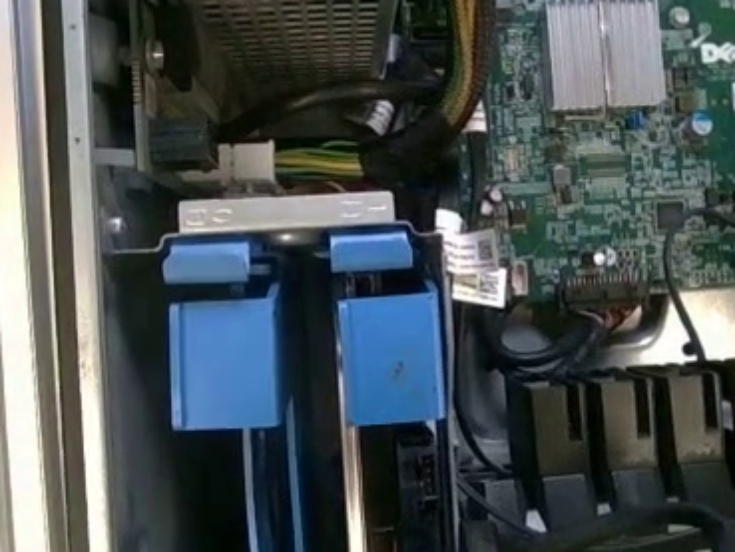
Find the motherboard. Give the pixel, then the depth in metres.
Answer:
[706, 56], 0.298 metres

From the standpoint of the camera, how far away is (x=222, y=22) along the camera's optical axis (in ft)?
0.66

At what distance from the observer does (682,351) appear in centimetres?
30.9

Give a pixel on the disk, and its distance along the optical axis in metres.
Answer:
(391, 351), 0.161 metres

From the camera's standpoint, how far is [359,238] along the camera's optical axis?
159 mm

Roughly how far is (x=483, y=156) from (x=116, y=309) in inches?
5.12

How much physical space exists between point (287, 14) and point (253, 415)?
0.10 m

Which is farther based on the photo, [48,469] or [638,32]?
[48,469]

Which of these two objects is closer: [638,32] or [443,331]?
[443,331]

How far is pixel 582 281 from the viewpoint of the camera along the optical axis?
0.967ft

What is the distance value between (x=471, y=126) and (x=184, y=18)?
9.5 cm

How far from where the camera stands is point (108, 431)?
0.480 ft

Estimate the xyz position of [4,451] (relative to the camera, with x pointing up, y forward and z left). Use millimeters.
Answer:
(-70, 317, 144)

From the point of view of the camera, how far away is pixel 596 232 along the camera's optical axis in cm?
29.7

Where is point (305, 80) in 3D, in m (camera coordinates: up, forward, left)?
(0.066, 0.263, 0.021)

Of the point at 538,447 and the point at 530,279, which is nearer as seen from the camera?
the point at 538,447

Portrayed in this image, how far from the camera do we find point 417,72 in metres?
0.25

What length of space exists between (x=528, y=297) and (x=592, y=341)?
28 mm

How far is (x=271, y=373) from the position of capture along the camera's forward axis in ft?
0.52
